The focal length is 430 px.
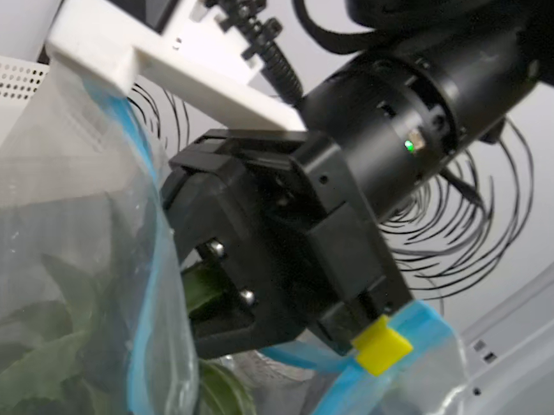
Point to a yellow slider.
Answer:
(379,347)

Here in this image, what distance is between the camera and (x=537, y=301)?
0.386 m

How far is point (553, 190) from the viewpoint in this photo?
0.665 m

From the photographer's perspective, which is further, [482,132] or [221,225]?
[482,132]

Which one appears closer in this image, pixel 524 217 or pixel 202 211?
pixel 202 211

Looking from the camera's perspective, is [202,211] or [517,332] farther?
[517,332]

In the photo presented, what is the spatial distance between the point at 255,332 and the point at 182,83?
0.288 feet

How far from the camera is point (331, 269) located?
0.458 feet

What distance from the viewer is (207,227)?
0.145 meters

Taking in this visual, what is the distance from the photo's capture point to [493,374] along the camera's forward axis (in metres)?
0.382

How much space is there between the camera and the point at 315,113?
16.8 cm

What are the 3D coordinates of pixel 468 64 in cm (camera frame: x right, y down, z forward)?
(6.5, -4.9, 17.8)

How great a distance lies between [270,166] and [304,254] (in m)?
0.029

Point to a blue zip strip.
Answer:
[142, 339]

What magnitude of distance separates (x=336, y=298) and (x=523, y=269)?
62.4 centimetres

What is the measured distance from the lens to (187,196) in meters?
0.145

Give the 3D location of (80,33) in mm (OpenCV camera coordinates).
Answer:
(-58, -49, 115)

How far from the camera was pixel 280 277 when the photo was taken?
0.525 ft
